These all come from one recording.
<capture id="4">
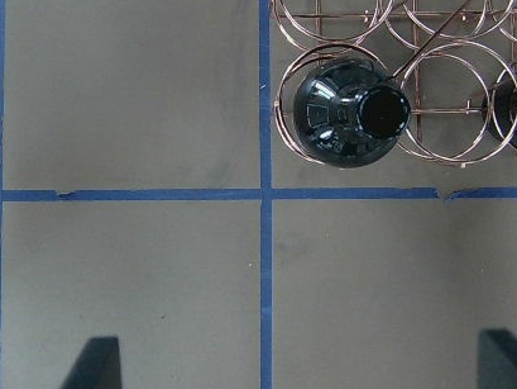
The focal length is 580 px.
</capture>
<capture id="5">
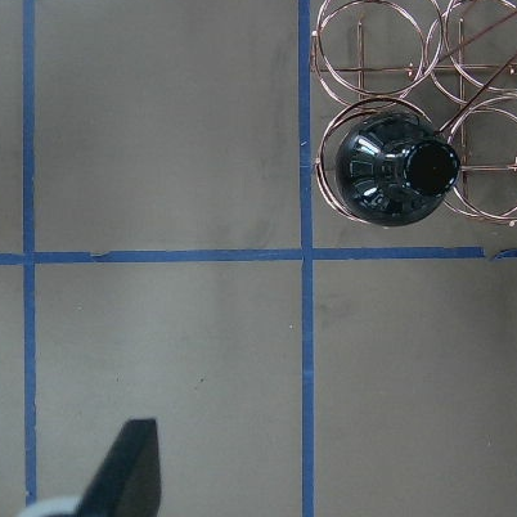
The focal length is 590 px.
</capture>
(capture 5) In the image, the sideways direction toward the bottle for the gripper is right.
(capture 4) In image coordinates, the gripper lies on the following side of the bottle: left.
